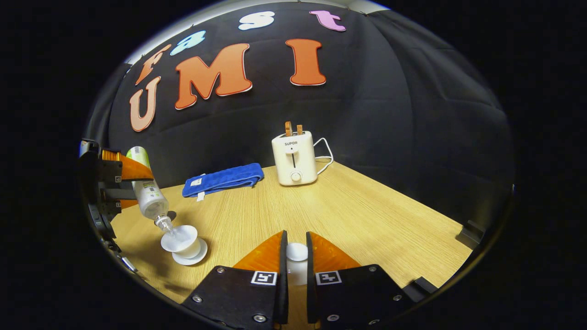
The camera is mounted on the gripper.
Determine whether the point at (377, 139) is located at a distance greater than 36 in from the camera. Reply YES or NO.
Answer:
NO
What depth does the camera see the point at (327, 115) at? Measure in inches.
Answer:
The point at (327, 115) sits about 25.5 in away.
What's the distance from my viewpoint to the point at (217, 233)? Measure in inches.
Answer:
The depth is 10.2 in.
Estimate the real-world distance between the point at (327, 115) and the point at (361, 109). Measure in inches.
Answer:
About 7.2 in, straight-line.
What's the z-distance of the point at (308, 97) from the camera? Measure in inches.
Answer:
Approximately 23.4 in.
